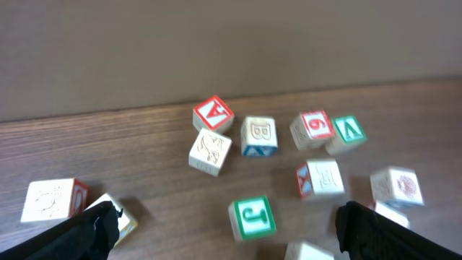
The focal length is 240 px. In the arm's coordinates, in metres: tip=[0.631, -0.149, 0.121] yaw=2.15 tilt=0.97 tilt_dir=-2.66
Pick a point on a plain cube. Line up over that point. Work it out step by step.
Plain cube: at (212, 144)
Going straight down, the gripper lands at: (210, 237)
Gap right in the image ~ -0.005 m
Gap up in the image ~ 0.075 m
Image right, in the arm's axes = (cos(yaw), sin(yaw)) = (cos(2.15), sin(2.15)) = (-0.547, 0.837)
Image up, in the arm's axes = (-sin(yaw), cos(yaw)) = (-0.837, -0.547)
Move = gap right * image right + gap up * image up = -0.005 * (-0.547, 0.837) + 0.075 * (-0.837, -0.547) = (-0.060, -0.045) m
New position = tip + move = (0.631, -0.149) + (-0.060, -0.045) = (0.571, -0.194) m
Distance to move = sqrt((-0.060)**2 + (-0.045)**2) = 0.075 m
Already lined up (within 0.02 m)? 0.075 >= 0.02, so no
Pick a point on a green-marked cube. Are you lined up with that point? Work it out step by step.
Green-marked cube: at (250, 215)
Going straight down, the gripper lands at: (210, 237)
Gap right in the image ~ 0.029 m
Gap up in the image ~ 0.016 m
Image right, in the arm's axes = (cos(yaw), sin(yaw)) = (cos(2.15), sin(2.15)) = (-0.547, 0.837)
Image up, in the arm's axes = (-sin(yaw), cos(yaw)) = (-0.837, -0.547)
Move = gap right * image right + gap up * image up = 0.029 * (-0.547, 0.837) + 0.016 * (-0.837, -0.547) = (-0.029, 0.016) m
New position = tip + move = (0.631, -0.149) + (-0.029, 0.016) = (0.602, -0.133) m
Distance to move = sqrt((-0.029)**2 + 0.016**2) = 0.033 m
Lined up (within 0.02 m)? 0.033 >= 0.02, so no
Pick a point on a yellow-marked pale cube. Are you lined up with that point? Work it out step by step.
Yellow-marked pale cube: at (395, 186)
Going straight down, the gripper lands at: (210, 237)
Gap right in the image ~ 0.171 m
Gap up in the image ~ 0.044 m
Image right, in the arm's axes = (cos(yaw), sin(yaw)) = (cos(2.15), sin(2.15)) = (-0.547, 0.837)
Image up, in the arm's axes = (-sin(yaw), cos(yaw)) = (-0.837, -0.547)
Move = gap right * image right + gap up * image up = 0.171 * (-0.547, 0.837) + 0.044 * (-0.837, -0.547) = (-0.130, 0.119) m
New position = tip + move = (0.631, -0.149) + (-0.130, 0.119) = (0.501, -0.030) m
Distance to move = sqrt((-0.130)**2 + 0.119**2) = 0.176 m
Lined up (within 0.02 m)? 0.176 >= 0.02, so no
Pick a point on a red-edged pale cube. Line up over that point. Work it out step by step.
Red-edged pale cube: at (56, 196)
Going straight down, the gripper lands at: (210, 237)
Gap right in the image ~ -0.119 m
Gap up in the image ~ 0.024 m
Image right, in the arm's axes = (cos(yaw), sin(yaw)) = (cos(2.15), sin(2.15)) = (-0.547, 0.837)
Image up, in the arm's axes = (-sin(yaw), cos(yaw)) = (-0.837, -0.547)
Move = gap right * image right + gap up * image up = -0.119 * (-0.547, 0.837) + 0.024 * (-0.837, -0.547) = (0.045, -0.113) m
New position = tip + move = (0.631, -0.149) + (0.045, -0.113) = (0.676, -0.262) m
Distance to move = sqrt(0.045**2 + (-0.113)**2) = 0.122 m
Already lined up (within 0.02 m)? 0.122 >= 0.02, so no
